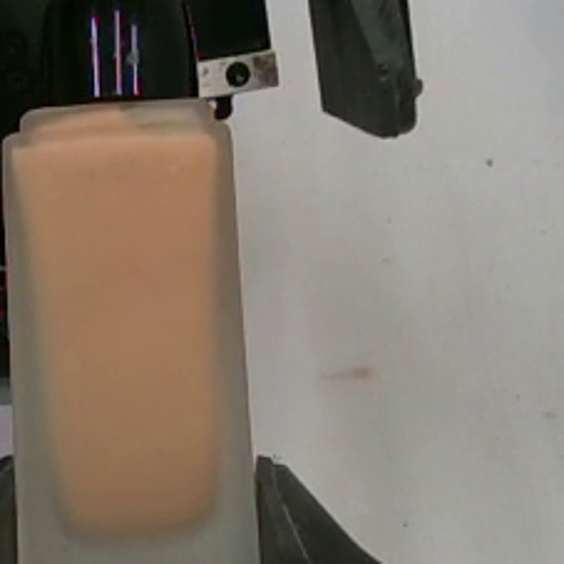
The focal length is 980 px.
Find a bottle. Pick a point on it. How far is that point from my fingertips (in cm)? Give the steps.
Where the fingertips would meet: pixel (148, 478), depth: about 14.9 cm
Bottle: pixel (127, 356), depth: about 13.2 cm
Forward = object depth - fingertip depth = 13.2 - 14.9 = -1.7 cm
Right of the fingertips: about -0.2 cm
Down from the fingertips: about -1.8 cm
Straight-line distance = sqrt(forward^2 + right^2 + down^2) = sqrt((-1.7)^2 + (-0.2)^2 + (-1.8)^2) = 2.5 cm
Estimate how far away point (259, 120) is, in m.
0.701
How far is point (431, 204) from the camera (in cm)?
61.1
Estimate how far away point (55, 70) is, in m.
0.143
